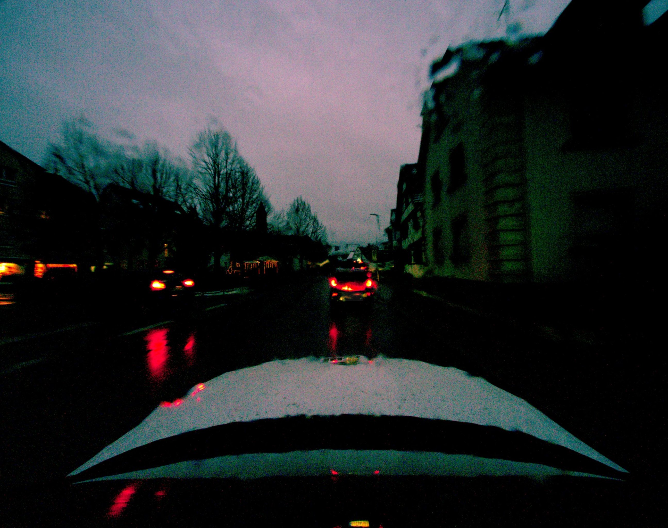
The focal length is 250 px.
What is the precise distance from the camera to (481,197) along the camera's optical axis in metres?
7.32

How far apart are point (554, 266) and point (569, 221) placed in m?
1.19

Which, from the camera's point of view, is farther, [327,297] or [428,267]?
[428,267]

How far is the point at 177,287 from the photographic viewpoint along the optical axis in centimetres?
800

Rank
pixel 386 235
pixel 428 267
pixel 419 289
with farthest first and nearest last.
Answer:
pixel 386 235
pixel 428 267
pixel 419 289

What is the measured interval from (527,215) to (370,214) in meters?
17.7

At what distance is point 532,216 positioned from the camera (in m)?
6.34

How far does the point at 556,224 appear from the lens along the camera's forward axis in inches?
250

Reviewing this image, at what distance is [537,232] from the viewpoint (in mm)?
6383

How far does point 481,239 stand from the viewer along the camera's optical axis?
737cm

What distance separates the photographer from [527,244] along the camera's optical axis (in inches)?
252

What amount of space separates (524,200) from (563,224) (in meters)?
1.12

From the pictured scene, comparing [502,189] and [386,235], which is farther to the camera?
[386,235]

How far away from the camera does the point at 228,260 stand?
49884 mm

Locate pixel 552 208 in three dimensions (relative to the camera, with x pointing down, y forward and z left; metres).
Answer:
(-1.35, 6.36, -5.44)

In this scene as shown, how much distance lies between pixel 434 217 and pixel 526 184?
5.55 m

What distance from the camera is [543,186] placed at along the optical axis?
21.0 feet

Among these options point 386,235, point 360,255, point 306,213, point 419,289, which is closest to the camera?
point 419,289

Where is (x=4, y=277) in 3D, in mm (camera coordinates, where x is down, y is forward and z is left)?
(1287, 21889, 29246)

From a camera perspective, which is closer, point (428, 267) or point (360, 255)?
point (428, 267)

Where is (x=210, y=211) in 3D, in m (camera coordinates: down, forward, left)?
(-3.57, 17.83, 9.12)

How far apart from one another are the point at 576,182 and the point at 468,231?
2784mm

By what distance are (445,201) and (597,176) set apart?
15.1 ft
